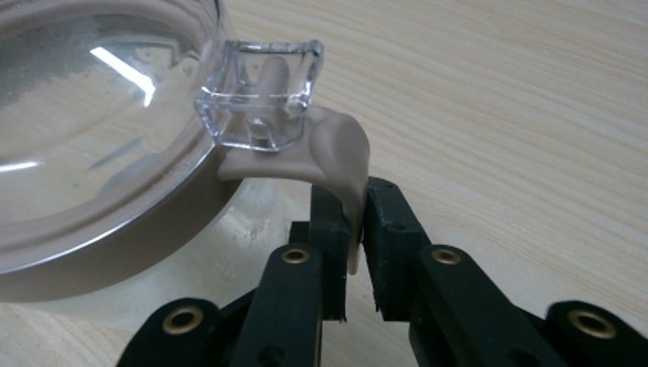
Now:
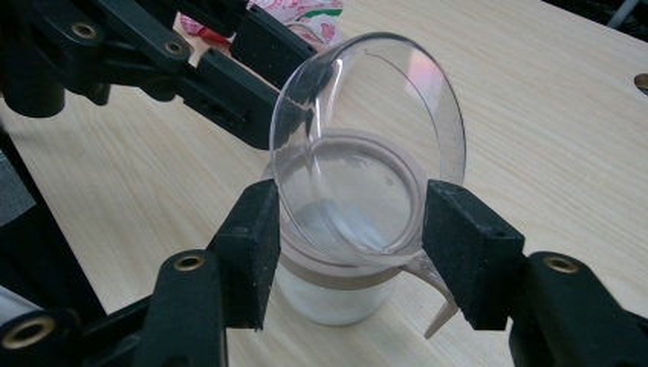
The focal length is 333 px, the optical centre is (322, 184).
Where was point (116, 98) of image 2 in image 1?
out of view
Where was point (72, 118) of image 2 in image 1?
out of view
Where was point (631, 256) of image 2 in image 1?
[479, 189]
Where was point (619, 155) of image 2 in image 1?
[466, 53]
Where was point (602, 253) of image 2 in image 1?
[440, 194]
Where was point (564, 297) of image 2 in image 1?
on the gripper
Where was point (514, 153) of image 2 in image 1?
[324, 77]
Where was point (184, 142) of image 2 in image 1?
out of view
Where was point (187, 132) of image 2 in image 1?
out of view
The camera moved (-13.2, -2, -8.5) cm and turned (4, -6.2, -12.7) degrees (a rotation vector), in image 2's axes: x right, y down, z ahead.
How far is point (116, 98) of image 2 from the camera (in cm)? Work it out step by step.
Same point in image 1: out of view, so can't triangulate
Estimated depth ~ 31.4 cm
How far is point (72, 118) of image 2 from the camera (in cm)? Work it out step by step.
Same point in image 1: out of view, so can't triangulate
Estimated depth ~ 29.8 cm
